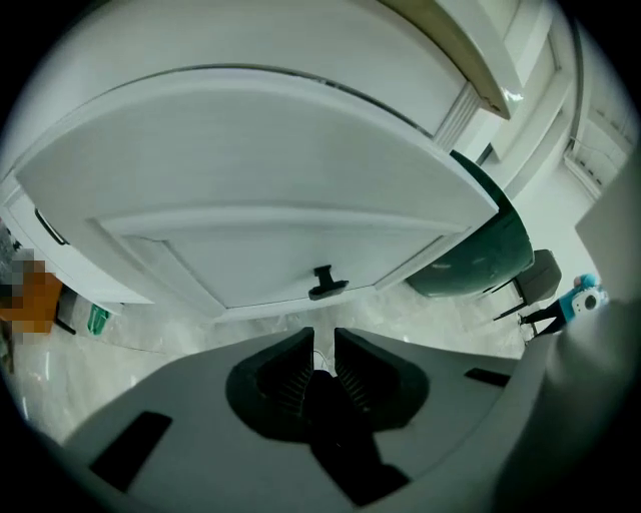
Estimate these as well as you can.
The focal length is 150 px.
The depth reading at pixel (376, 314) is 71.9 cm.
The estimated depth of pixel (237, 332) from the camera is 49.7 cm.
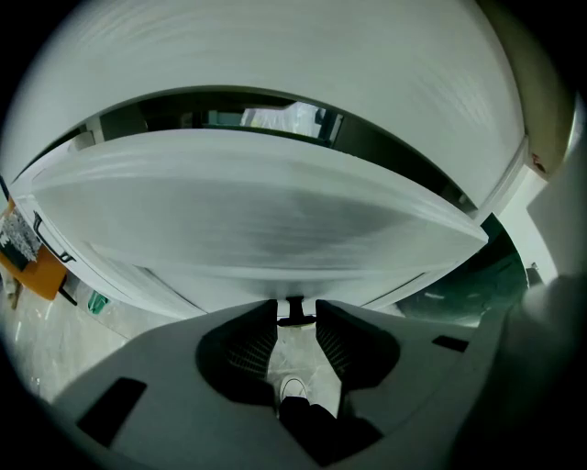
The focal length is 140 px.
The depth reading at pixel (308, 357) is 43.5 cm.
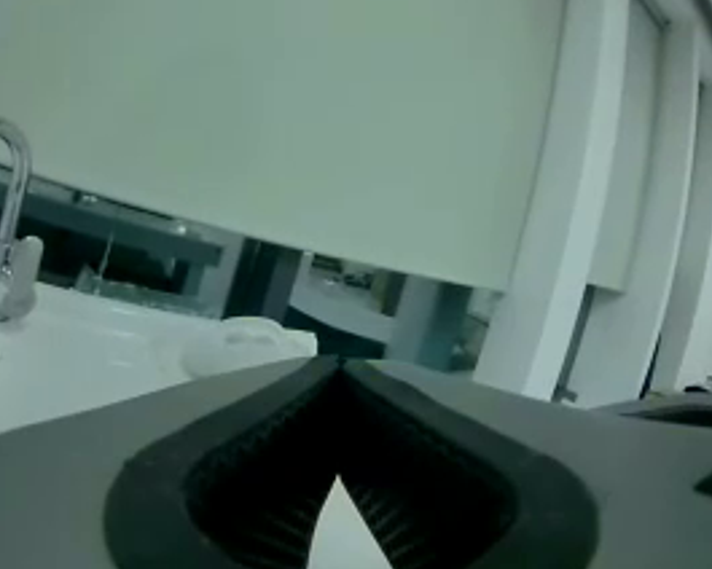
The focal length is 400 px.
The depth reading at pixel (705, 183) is 219.5 cm.
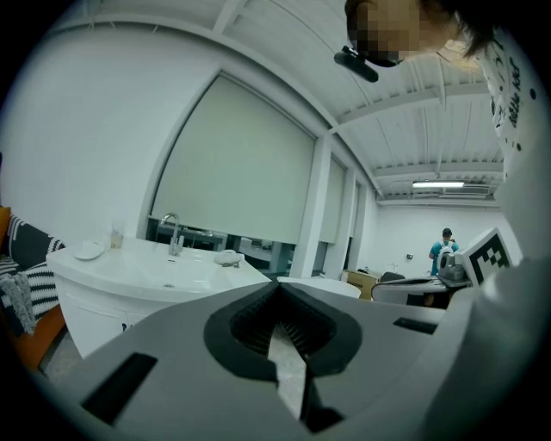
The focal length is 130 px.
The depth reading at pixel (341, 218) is 227.4 cm.
